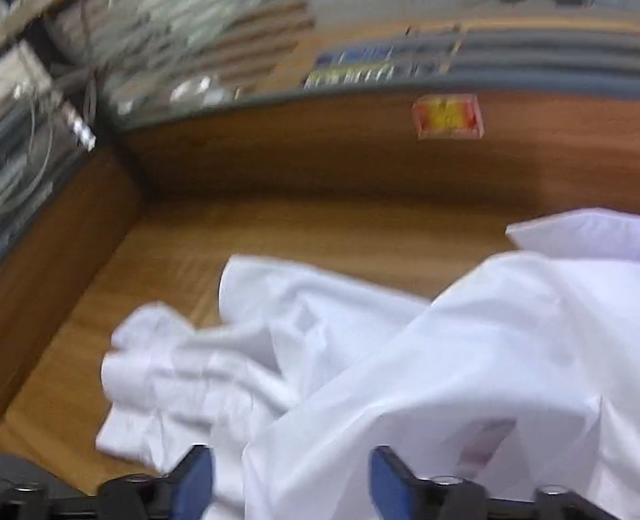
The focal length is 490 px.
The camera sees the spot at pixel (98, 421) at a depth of 48.3 cm.
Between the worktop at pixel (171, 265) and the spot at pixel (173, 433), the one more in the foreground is the spot at pixel (173, 433).
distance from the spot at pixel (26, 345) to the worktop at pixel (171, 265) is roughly 23.9 cm
